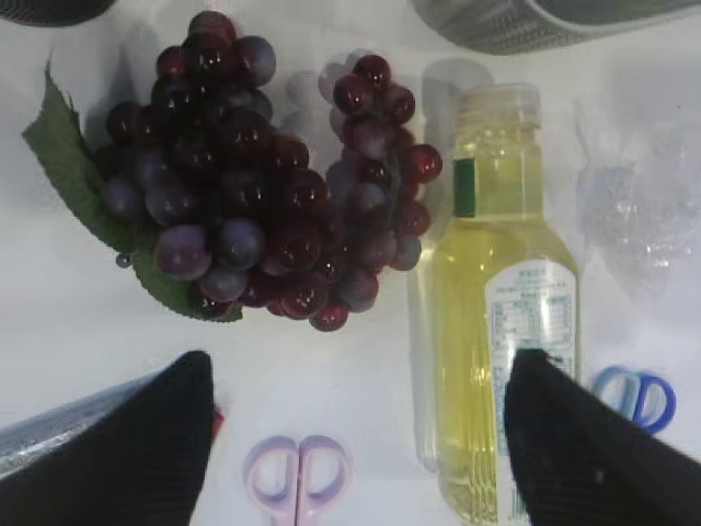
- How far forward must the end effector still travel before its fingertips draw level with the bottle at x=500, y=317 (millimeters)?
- 104 mm.
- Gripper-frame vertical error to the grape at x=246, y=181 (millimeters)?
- 27 mm up.
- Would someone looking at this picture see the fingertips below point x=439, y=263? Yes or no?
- Yes.
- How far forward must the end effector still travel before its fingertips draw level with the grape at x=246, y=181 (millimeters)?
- 77 mm.
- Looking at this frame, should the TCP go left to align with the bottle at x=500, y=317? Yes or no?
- No.
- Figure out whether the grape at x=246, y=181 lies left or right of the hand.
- Left.
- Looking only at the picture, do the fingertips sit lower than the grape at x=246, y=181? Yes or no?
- Yes.
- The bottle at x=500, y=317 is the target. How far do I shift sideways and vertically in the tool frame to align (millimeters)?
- 61 mm right, 39 mm down.
